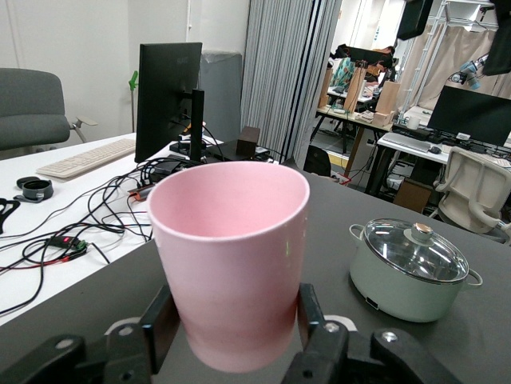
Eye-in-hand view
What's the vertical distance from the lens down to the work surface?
524 millimeters
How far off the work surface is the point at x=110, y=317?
0 millimeters
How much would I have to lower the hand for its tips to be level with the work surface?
392 millimeters
